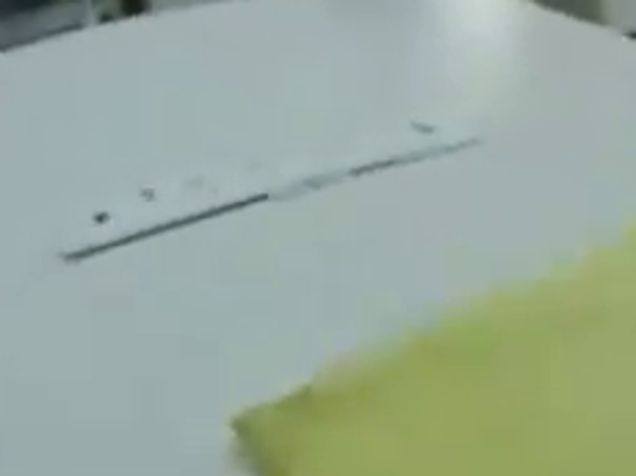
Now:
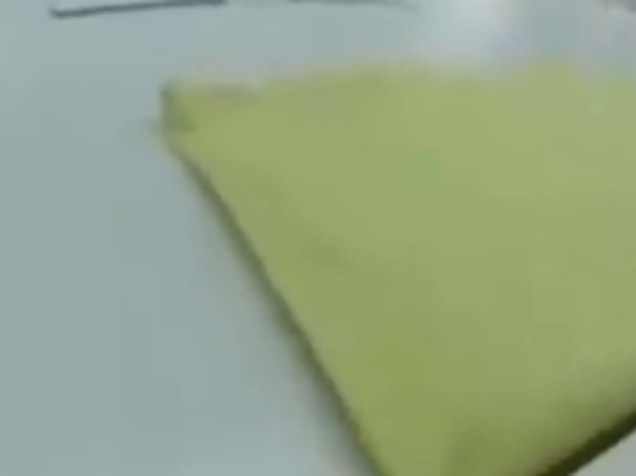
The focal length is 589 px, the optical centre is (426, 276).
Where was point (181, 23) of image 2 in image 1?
[232, 256]
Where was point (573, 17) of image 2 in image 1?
out of view
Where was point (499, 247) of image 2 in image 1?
out of view
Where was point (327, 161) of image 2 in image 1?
out of view
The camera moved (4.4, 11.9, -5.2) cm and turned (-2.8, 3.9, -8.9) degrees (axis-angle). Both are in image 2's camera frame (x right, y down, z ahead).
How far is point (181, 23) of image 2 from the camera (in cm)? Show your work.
Match in image 1: (232, 256)
Lens distortion: too large to triangulate
Depth by eye ≈ 32.1 cm
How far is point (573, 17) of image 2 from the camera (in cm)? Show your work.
Match in image 1: out of view, so can't triangulate
Depth by eye ≈ 57.3 cm
